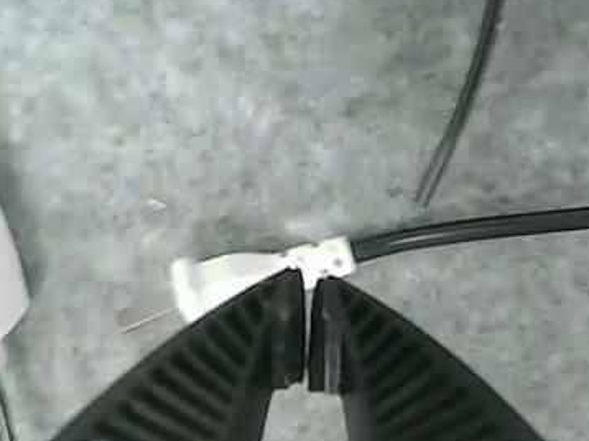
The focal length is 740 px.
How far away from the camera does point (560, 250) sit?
0.167 metres

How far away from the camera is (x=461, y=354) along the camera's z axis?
0.181 meters

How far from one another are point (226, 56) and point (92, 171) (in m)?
0.042

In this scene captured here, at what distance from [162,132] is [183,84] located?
1.2cm

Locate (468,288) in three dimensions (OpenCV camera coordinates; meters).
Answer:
(0.041, 0.016, 0.173)

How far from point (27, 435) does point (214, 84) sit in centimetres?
10.9

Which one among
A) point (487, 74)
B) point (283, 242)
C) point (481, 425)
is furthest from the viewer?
point (283, 242)

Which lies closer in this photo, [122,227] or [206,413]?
[206,413]

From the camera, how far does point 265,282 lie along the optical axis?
12.1 centimetres

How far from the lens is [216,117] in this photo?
6.45 inches

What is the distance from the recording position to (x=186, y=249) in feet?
0.585

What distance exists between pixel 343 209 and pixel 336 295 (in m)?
0.048

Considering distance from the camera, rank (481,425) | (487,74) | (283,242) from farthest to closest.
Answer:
(283,242) > (487,74) > (481,425)

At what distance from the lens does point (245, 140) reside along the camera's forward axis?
16.5cm

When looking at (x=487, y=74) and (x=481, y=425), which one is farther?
(x=487, y=74)

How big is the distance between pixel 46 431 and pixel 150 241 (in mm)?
64

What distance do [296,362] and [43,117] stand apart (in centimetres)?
8.7

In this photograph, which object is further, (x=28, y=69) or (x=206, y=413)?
(x=28, y=69)

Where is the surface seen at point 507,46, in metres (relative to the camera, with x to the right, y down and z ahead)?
(0.044, -0.036, 0.150)

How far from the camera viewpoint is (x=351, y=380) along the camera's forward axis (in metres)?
0.109

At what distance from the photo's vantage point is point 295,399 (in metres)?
0.192

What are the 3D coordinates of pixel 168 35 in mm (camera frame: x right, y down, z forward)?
(-26, -39, 158)

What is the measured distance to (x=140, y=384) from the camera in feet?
0.328
